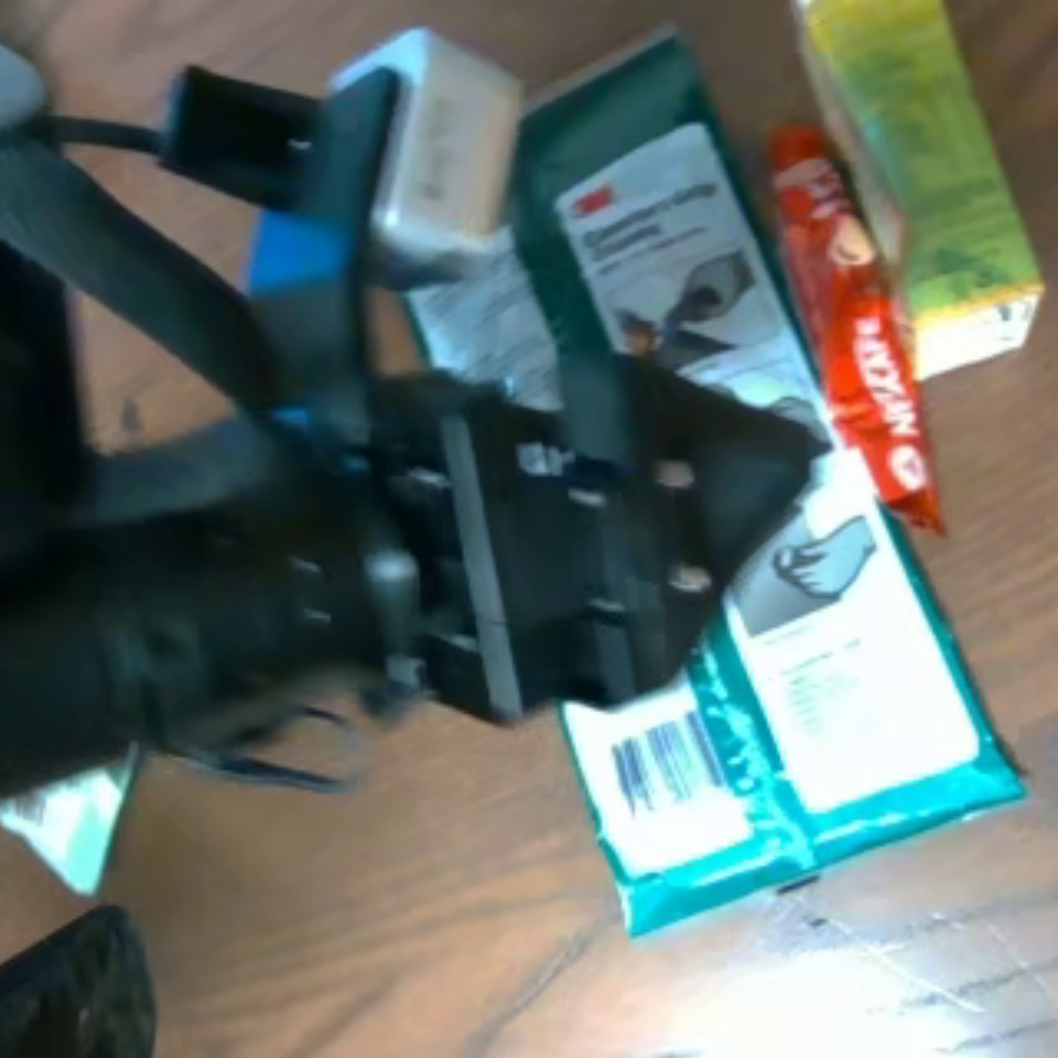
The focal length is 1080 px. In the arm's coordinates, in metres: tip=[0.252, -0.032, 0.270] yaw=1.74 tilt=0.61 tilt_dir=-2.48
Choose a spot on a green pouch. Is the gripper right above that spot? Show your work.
Green pouch: at (808, 748)
Where the gripper would land: (873, 777)
Error right in the picture ≈ -0.021 m
Error up in the picture ≈ 0.009 m
Picture right, in the arm's axes = (cos(yaw), sin(yaw)) = (cos(1.74), sin(1.74)) = (-0.168, 0.986)
Picture up, in the arm's axes = (-sin(yaw), cos(yaw)) = (-0.986, -0.168)
Move = error right × picture right + error up × picture up = -0.021 × (-0.168, 0.986) + 0.009 × (-0.986, -0.168) = (-0.005, -0.022) m
New position = tip + move = (0.252, -0.032) + (-0.005, -0.022) = (0.247, -0.054) m
Length of the move = √((-0.005)² + (-0.022)²) = 0.023 m
Lined up (within 0.02 m)? 0.023 ≥ 0.02, so no
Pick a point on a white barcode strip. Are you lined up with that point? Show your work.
White barcode strip: at (669, 772)
Where the gripper would land: (873, 777)
Error right in the picture ≈ -0.068 m
Error up in the picture ≈ -0.001 m
Picture right, in the arm's axes = (cos(yaw), sin(yaw)) = (cos(1.74), sin(1.74)) = (-0.168, 0.986)
Picture up, in the arm's axes = (-sin(yaw), cos(yaw)) = (-0.986, -0.168)
Move = error right × picture right + error up × picture up = -0.068 × (-0.168, 0.986) + (-0.001) × (-0.986, -0.168) = (0.012, -0.067) m
New position = tip + move = (0.252, -0.032) + (0.012, -0.067) = (0.264, -0.099) m
Length of the move = √(0.012² + (-0.067)²) = 0.068 m
Lined up (within 0.02 m)? 0.068 ≥ 0.02, so no
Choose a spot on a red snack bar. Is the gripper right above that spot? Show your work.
Red snack bar: at (831, 259)
Where the gripper would land: (873, 777)
Error right in the picture ≈ -0.009 m
Error up in the picture ≈ 0.171 m
Picture right, in the arm's axes = (cos(yaw), sin(yaw)) = (cos(1.74), sin(1.74)) = (-0.168, 0.986)
Picture up, in the arm's axes = (-sin(yaw), cos(yaw)) = (-0.986, -0.168)
Move = error right × picture right + error up × picture up = -0.009 × (-0.168, 0.986) + 0.171 × (-0.986, -0.168) = (-0.167, -0.038) m
New position = tip + move = (0.252, -0.032) + (-0.167, -0.038) = (0.085, -0.070) m
Length of the move = √((-0.167)² + (-0.038)²) = 0.171 m
Lined up (within 0.02 m)? 0.171 ≥ 0.02, so no
